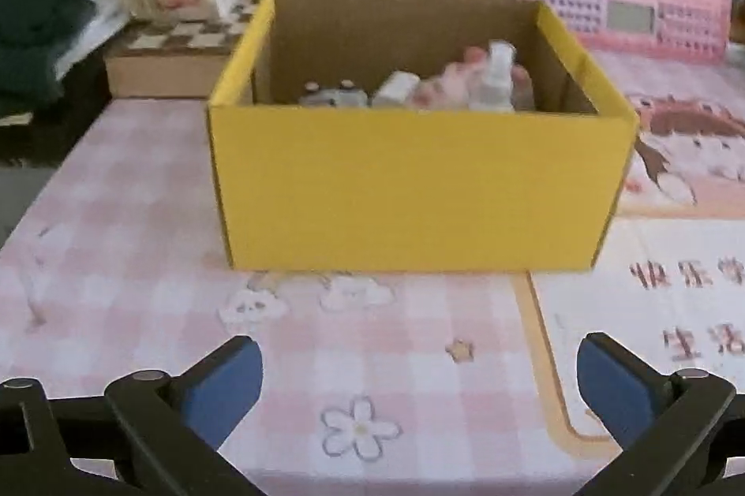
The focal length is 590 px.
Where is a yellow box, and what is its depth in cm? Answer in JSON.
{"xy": [316, 188], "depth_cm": 32.6}
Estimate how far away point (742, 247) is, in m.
0.424
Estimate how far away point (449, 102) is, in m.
0.443
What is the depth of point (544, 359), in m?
0.327
